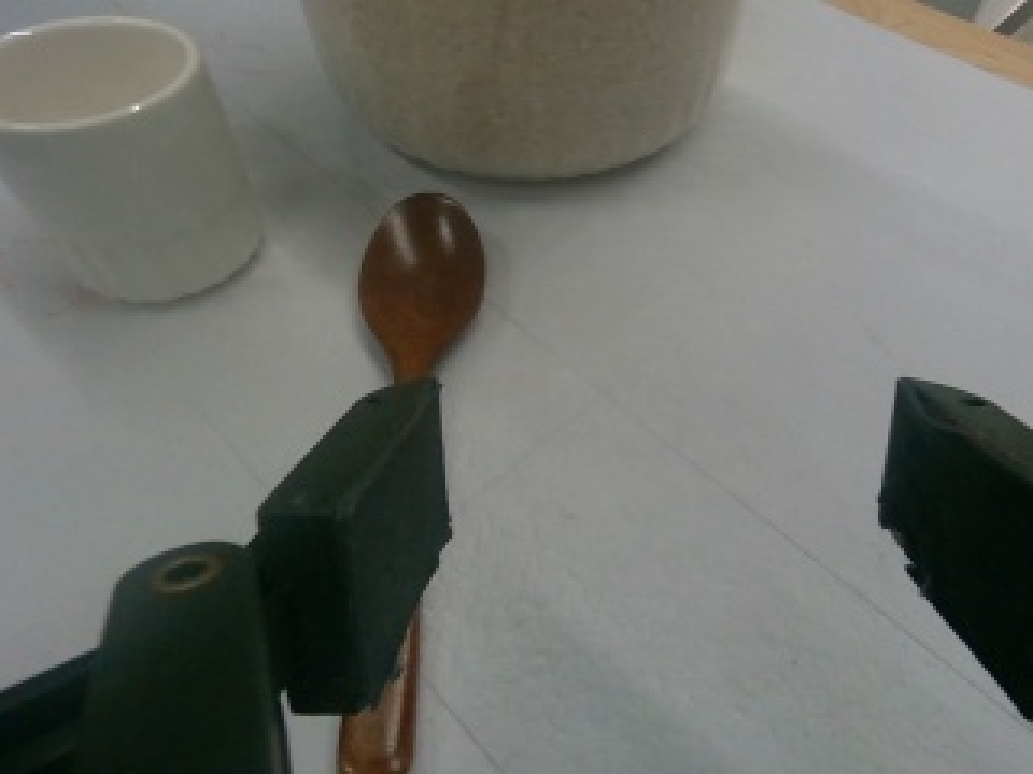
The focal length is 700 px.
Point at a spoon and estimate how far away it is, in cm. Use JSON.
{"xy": [421, 285], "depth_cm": 22.6}
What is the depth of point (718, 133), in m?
0.313
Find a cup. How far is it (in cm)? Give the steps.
Pixel: (140, 185)
Edge pixels: (18, 199), (219, 113)
Size in the image = √((219 - 18)² + (199 - 113)²) = 219 px
Actual size ≈ 5.9 cm
Distance from the camera = focal length × actual size / size in the image = 700 × 5.9 / 219 = 18.9 cm
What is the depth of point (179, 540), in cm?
18.4
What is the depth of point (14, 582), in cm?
17.5
